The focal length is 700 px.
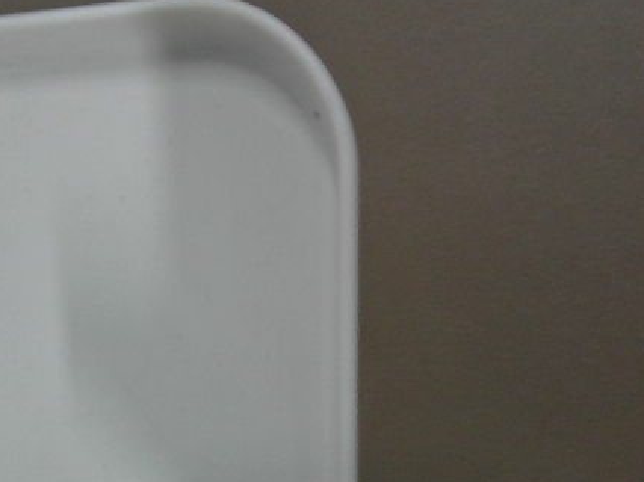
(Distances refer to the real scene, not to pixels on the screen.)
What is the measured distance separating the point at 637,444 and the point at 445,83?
0.125m

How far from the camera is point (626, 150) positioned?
0.210 m

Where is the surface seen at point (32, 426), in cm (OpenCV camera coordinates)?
(-8.4, 5.4, 19.7)

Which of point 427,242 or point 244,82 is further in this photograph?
point 427,242

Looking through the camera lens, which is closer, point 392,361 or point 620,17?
point 620,17

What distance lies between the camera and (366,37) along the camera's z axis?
0.741 feet

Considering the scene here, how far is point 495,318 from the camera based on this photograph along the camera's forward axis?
222 mm

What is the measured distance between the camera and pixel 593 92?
21.1 cm

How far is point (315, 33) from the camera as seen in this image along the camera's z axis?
0.229 metres

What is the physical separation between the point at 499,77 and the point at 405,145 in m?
0.034

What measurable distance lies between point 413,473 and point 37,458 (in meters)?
0.120

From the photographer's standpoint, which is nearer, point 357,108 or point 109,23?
point 109,23

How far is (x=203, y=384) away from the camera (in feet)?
0.626

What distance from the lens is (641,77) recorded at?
0.680 feet

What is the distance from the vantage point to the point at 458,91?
220 mm

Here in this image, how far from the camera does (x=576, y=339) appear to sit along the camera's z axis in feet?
0.710

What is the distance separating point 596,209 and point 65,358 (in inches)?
6.36

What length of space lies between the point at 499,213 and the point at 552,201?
16mm

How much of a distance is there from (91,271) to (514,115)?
13.3cm

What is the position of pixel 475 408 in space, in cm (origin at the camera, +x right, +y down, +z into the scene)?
(4.9, 5.4, 22.6)

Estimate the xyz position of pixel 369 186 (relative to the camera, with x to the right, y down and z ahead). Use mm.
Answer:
(15, -18, 229)
